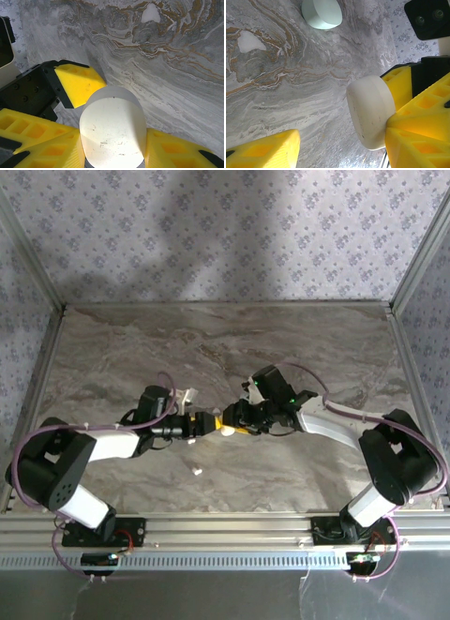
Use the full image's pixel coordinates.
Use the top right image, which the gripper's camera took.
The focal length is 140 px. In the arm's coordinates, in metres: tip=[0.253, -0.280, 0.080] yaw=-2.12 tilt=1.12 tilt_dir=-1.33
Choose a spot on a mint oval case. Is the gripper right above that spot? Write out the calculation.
Mint oval case: at (322, 14)
Where the gripper would land: (284, 131)
Error right in the image ≈ 0.015 m
Error up in the image ≈ 0.129 m
Image right, in the arm's axes = (cos(yaw), sin(yaw)) = (cos(-2.12), sin(-2.12)) = (-0.522, -0.853)
Image up, in the arm's axes = (-sin(yaw), cos(yaw)) = (0.853, -0.522)
Move = error right * image right + error up * image up = 0.015 * (-0.522, -0.853) + 0.129 * (0.853, -0.522) = (0.102, -0.080) m
Target = tip + move = (0.253, -0.280) + (0.102, -0.080) = (0.355, -0.360) m
Distance to move = sqrt(0.102^2 + (-0.080)^2) = 0.130 m
Lined up (within 0.02 m)? 0.130 >= 0.02, so no
